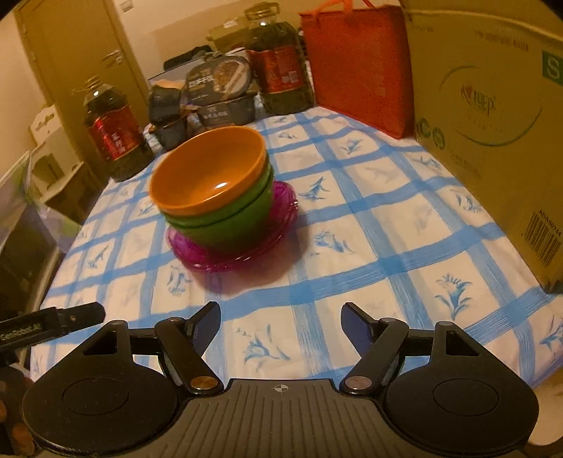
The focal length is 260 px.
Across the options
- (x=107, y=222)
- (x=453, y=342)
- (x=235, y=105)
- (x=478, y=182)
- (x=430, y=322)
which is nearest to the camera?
(x=453, y=342)

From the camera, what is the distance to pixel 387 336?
0.079 meters

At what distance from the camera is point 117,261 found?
1.366 ft

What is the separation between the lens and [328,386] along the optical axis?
56 millimetres

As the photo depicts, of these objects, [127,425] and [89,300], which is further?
[89,300]

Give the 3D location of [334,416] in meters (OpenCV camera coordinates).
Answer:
(0.011, 0.036, 0.046)

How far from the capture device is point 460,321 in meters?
0.218

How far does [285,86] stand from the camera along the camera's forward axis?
62.3 centimetres

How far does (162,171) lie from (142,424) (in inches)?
12.82

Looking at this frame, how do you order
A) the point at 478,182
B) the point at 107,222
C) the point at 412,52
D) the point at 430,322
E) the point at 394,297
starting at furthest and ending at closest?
the point at 107,222 > the point at 412,52 > the point at 478,182 > the point at 394,297 > the point at 430,322

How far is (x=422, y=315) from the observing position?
23.7cm

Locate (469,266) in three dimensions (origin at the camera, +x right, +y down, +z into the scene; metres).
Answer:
(0.225, 0.027, 0.253)

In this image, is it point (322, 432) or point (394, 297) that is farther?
point (394, 297)

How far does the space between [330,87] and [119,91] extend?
58.9 centimetres

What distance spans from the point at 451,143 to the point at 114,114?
2.570ft

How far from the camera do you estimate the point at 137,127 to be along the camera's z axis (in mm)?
636

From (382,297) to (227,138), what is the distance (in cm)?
27.8

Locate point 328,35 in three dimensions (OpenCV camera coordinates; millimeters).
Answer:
(109, -467, 448)

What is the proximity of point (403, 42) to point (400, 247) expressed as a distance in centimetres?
37.3

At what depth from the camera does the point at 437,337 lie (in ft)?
0.238

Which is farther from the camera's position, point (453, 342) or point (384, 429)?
point (453, 342)

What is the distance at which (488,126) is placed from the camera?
23.3 cm

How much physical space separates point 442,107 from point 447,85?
48 mm
